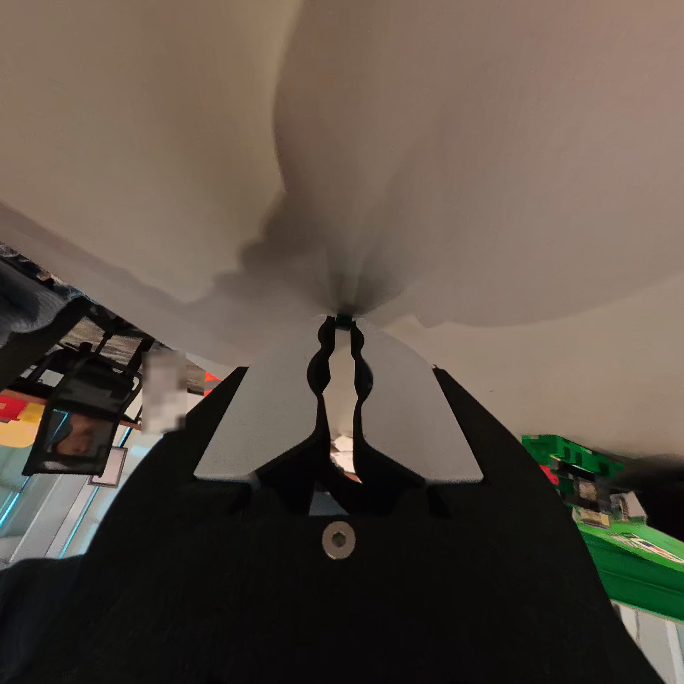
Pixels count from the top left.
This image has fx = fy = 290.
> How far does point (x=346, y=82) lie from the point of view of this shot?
6.1 cm.
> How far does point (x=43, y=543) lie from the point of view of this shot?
403.6 cm.
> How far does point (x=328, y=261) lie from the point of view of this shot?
11.4 cm.
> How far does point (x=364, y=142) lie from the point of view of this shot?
7.1 cm.
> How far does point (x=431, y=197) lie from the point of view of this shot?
7.9 cm.
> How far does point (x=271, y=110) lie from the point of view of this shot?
6.9 cm.
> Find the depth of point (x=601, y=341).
11.8 cm.
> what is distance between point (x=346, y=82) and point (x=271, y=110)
2.0 cm.
